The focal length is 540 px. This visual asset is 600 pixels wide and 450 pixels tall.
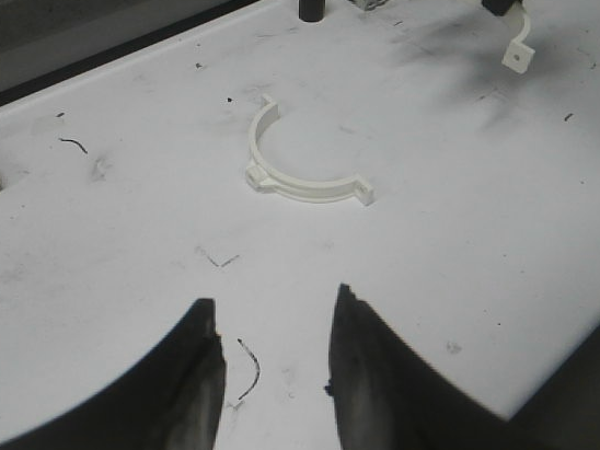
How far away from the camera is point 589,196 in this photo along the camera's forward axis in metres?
0.470

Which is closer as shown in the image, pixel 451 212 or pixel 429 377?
pixel 429 377

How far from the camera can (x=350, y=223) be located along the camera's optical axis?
1.441 ft

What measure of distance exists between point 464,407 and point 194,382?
0.044 metres

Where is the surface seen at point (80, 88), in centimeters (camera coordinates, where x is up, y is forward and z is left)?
(13.5, 52.4, 21.7)

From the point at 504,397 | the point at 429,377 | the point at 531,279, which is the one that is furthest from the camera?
the point at 531,279

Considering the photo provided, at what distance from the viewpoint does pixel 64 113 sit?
1.640 ft

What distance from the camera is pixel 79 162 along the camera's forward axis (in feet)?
1.522

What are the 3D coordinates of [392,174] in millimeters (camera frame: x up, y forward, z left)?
(45, 476, -82)

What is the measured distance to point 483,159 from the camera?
1.616ft

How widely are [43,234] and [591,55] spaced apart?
1.915ft

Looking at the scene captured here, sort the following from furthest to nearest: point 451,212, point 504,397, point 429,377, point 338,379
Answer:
point 451,212 > point 504,397 > point 338,379 > point 429,377

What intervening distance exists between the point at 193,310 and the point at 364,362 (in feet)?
0.130

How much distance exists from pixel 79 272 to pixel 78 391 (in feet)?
0.301

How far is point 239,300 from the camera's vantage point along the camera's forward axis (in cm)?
39.1

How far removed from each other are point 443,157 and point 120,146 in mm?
292

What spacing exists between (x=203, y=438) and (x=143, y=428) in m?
0.031

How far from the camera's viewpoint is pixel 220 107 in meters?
0.518

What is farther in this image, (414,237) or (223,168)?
(223,168)

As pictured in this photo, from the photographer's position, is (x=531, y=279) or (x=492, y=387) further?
(x=531, y=279)

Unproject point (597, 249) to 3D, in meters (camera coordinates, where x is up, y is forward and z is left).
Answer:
(-0.019, 0.436, -0.234)

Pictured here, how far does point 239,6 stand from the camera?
62.9cm

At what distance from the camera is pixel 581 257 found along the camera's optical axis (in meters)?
0.430
